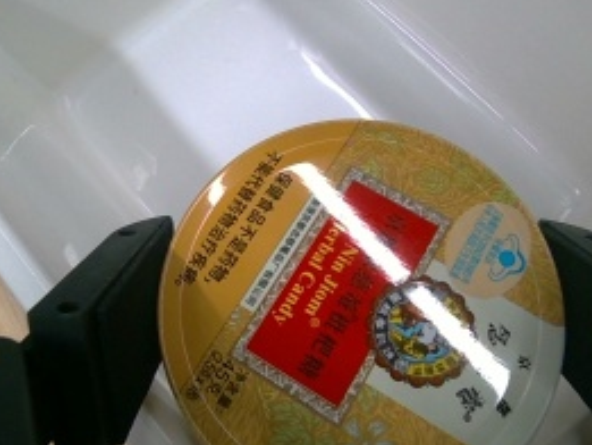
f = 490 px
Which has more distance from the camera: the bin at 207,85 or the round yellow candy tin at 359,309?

the bin

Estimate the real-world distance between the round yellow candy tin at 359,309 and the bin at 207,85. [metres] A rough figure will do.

0.19 meters

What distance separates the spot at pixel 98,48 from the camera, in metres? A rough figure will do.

0.25 meters

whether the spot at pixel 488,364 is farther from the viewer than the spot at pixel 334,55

no

